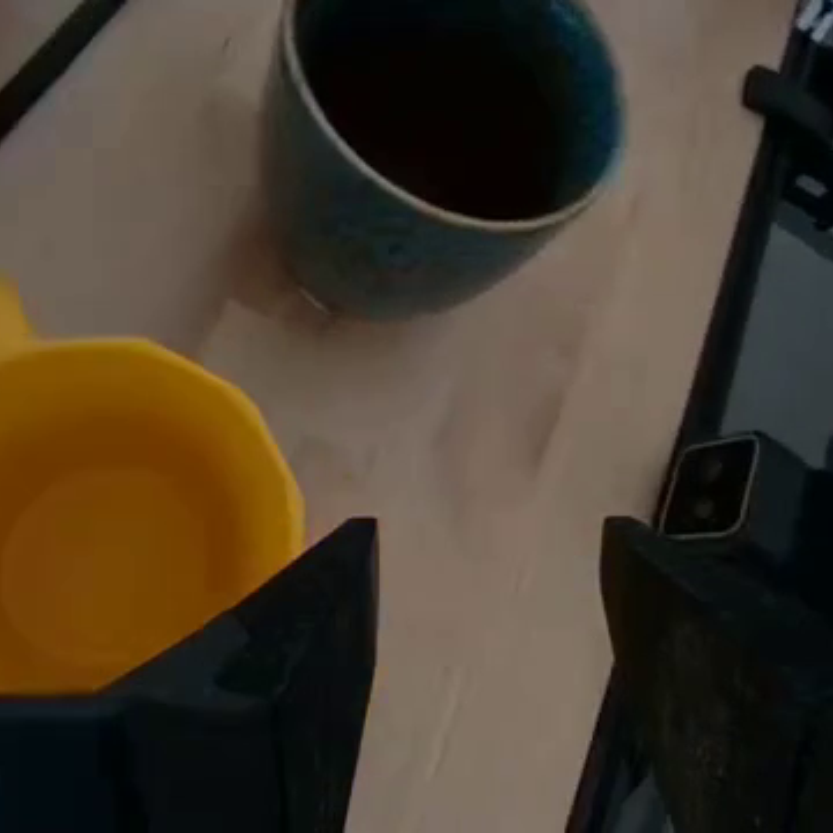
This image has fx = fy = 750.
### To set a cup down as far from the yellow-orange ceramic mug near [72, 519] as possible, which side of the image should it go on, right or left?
right

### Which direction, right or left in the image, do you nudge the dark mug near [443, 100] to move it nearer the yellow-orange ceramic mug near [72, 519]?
left

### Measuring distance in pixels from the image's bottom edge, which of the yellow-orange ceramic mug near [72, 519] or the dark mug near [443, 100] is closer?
the yellow-orange ceramic mug

